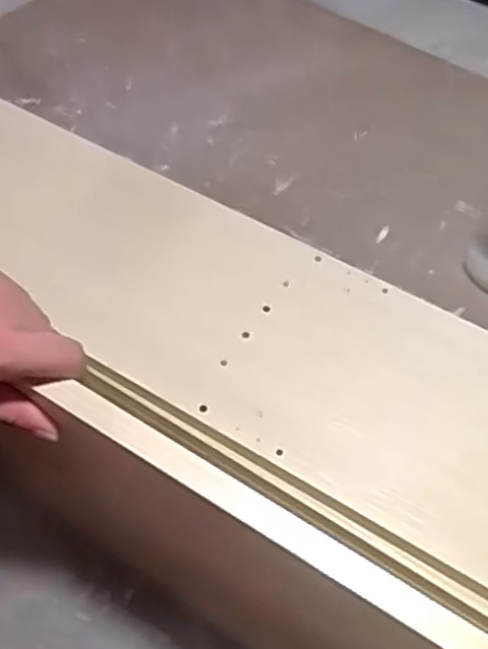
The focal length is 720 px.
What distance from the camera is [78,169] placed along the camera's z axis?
0.707m

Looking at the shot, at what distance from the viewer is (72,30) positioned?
932 millimetres

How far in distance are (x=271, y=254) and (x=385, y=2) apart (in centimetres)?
61.7

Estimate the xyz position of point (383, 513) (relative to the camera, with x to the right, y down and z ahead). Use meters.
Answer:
(0.093, 0.127, 0.487)

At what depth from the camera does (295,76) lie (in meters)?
0.861

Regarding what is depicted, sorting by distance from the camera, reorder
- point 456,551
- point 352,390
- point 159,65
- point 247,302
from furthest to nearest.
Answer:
point 159,65, point 247,302, point 352,390, point 456,551

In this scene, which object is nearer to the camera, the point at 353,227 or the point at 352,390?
the point at 352,390

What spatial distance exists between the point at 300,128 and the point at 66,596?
53.2cm

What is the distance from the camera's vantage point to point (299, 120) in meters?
0.801

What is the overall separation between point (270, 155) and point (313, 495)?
41.5 centimetres

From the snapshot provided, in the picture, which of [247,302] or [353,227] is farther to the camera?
[353,227]

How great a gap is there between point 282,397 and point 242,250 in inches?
6.37

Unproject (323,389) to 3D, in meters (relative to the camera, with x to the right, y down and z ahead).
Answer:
(0.061, 0.049, 0.550)

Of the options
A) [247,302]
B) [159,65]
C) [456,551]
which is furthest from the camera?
[159,65]

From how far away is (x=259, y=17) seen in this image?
96.1 centimetres

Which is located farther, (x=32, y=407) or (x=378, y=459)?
(x=378, y=459)

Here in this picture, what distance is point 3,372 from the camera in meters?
0.340

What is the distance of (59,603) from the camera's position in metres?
0.489

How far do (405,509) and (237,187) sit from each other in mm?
411

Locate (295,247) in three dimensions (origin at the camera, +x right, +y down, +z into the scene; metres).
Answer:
(0.046, -0.069, 0.644)

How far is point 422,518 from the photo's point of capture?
482 mm

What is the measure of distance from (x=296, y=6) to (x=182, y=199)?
0.469 meters

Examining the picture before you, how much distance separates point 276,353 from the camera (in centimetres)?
56.9
